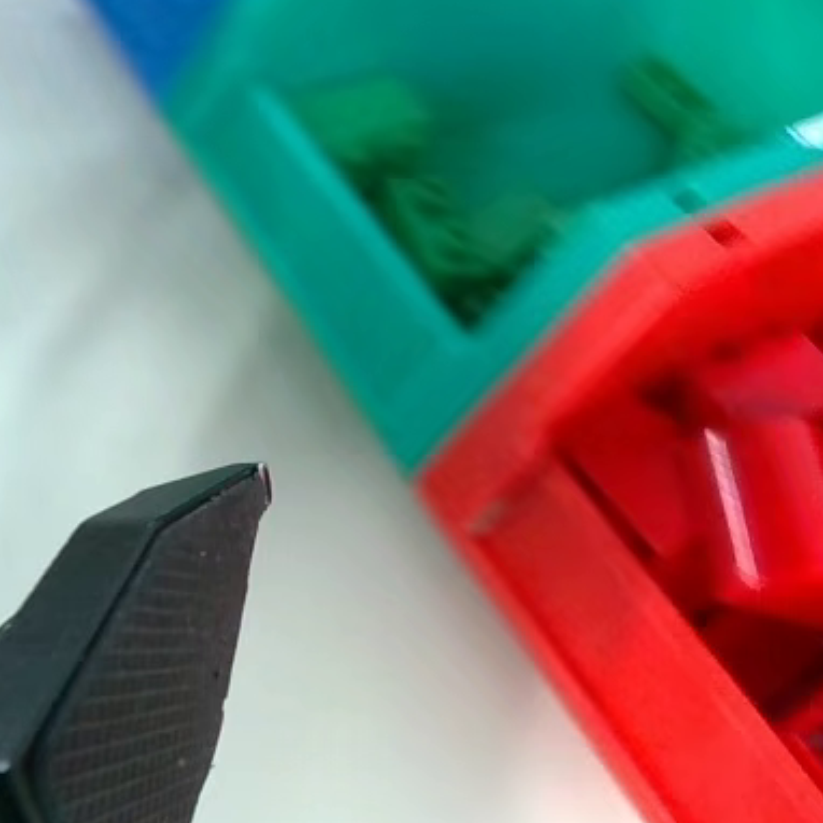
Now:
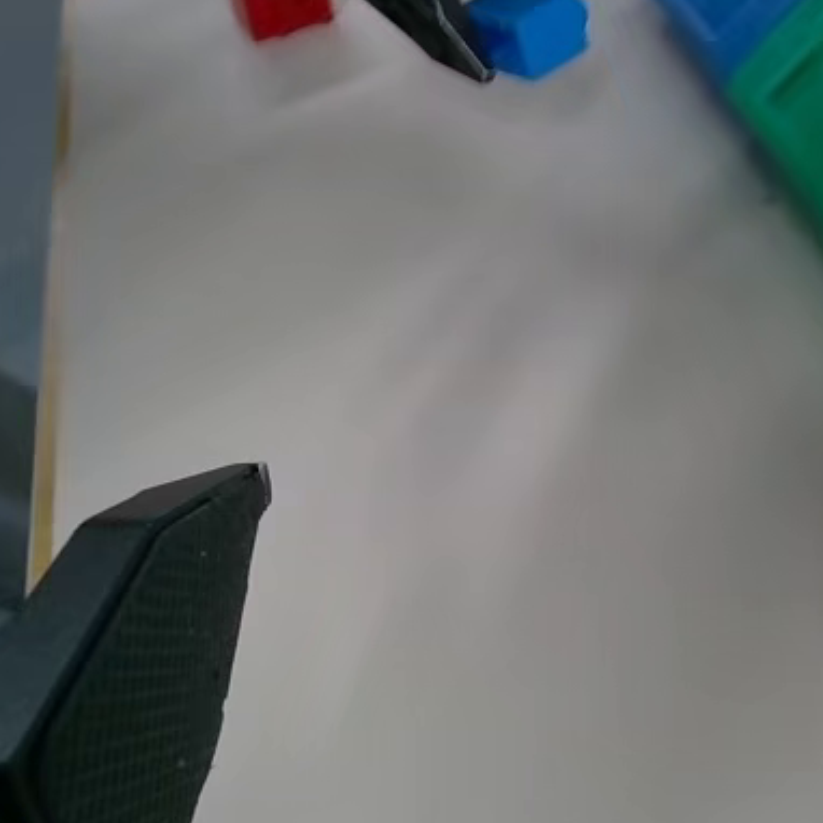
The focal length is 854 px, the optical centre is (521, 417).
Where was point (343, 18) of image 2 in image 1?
out of view
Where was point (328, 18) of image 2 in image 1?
out of view
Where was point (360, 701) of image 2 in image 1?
out of view
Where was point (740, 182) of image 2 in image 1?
[208, 213]
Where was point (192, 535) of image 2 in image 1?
on the gripper
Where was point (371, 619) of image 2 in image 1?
out of view
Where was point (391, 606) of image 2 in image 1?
out of view
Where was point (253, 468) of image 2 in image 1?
on the gripper
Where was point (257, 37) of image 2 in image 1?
out of view
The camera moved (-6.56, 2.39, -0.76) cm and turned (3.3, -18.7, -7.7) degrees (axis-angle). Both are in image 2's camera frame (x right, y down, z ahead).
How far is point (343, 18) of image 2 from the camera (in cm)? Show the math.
In image 1: out of view, so can't triangulate
Depth ≈ 31.9 cm
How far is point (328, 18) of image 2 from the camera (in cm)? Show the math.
In image 1: out of view, so can't triangulate
Depth ≈ 31.3 cm
